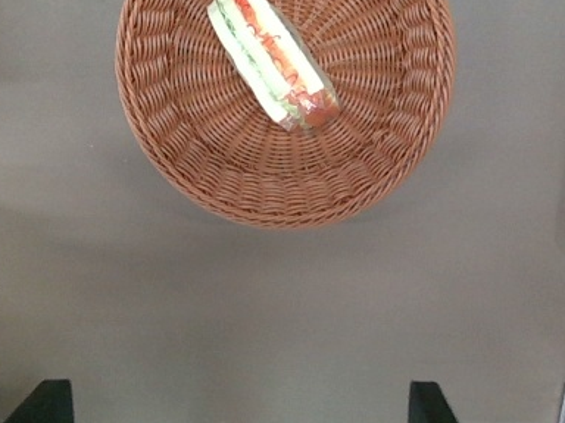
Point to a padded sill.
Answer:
not found
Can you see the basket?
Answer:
yes
